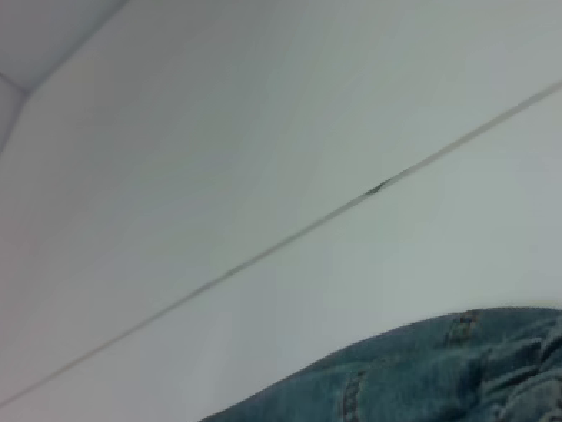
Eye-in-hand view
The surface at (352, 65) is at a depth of 53.2 centimeters.
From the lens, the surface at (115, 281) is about 62.7 centimeters away.
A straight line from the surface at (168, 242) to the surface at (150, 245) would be 2.4 centimeters long.
